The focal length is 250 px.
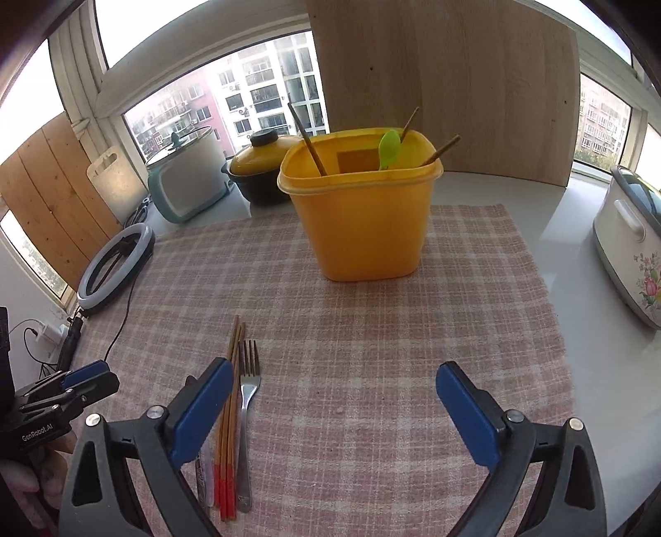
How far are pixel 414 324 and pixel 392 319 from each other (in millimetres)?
24

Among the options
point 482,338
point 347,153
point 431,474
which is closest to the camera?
point 431,474

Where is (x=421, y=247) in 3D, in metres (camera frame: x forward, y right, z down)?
(0.258, 0.094, -0.042)

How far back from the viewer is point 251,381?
0.788 ft

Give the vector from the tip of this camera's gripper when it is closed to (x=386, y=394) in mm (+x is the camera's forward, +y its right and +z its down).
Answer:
(85, 48, 62)

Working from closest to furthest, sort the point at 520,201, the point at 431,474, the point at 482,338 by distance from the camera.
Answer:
the point at 431,474
the point at 482,338
the point at 520,201

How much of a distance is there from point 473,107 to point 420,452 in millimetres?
524

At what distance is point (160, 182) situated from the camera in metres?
0.365

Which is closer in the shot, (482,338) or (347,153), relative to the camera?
(482,338)

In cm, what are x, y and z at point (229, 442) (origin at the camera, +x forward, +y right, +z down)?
(19.8, -9.9, 15.1)

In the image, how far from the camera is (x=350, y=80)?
0.332 meters

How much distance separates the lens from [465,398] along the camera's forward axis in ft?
0.259

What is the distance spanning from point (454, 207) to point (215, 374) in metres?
0.390

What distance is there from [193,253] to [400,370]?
371 millimetres

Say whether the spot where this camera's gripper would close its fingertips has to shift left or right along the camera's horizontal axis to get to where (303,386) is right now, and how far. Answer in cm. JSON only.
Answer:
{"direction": "left", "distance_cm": 2.9}

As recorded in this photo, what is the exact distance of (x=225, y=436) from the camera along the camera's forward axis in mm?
201

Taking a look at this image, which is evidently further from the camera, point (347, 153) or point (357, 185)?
point (347, 153)

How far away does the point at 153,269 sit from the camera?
0.387m

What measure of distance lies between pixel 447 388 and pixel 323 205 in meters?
0.162

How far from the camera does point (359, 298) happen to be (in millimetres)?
283

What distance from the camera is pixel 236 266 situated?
1.142 feet

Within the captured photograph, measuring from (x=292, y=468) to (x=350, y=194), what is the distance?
0.784 ft

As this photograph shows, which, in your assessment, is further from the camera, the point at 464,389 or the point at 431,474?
the point at 431,474

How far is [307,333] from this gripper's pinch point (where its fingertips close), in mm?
140

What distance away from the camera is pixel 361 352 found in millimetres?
244

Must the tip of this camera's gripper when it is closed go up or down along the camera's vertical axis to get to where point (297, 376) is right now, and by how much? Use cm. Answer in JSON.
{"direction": "down", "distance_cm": 5.3}

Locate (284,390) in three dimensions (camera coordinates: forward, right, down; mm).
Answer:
(231, -47, 101)
